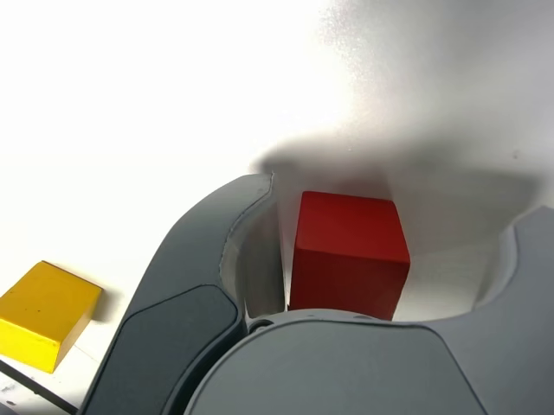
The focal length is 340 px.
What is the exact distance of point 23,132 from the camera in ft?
0.511

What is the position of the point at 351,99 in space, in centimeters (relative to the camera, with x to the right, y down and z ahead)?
(2.9, -4.0, 12.5)

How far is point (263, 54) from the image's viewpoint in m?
0.121

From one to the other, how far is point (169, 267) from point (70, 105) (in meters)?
0.107

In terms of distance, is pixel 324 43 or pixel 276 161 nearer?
pixel 324 43

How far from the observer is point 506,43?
0.354 ft

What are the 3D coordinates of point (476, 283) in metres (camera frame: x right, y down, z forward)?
(0.099, 0.037, 0.164)

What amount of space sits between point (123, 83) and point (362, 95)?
0.309 feet

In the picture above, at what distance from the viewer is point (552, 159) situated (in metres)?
0.126

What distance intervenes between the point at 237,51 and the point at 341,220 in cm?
7.3

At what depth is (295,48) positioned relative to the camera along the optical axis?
0.118m

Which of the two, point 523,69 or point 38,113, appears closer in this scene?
point 523,69

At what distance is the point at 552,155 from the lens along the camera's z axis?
0.125m

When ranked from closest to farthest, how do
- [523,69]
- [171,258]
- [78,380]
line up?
1. [171,258]
2. [523,69]
3. [78,380]

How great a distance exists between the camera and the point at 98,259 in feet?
0.646

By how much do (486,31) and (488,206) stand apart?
69mm

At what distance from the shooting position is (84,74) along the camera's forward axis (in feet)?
0.444

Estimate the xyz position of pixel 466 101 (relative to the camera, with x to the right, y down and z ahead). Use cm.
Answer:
(6.8, -3.8, 11.9)

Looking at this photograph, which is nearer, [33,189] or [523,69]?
[523,69]

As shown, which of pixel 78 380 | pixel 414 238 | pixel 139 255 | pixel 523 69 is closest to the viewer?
pixel 523 69

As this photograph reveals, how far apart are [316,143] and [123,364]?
103mm

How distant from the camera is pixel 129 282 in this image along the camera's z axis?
20.4 centimetres
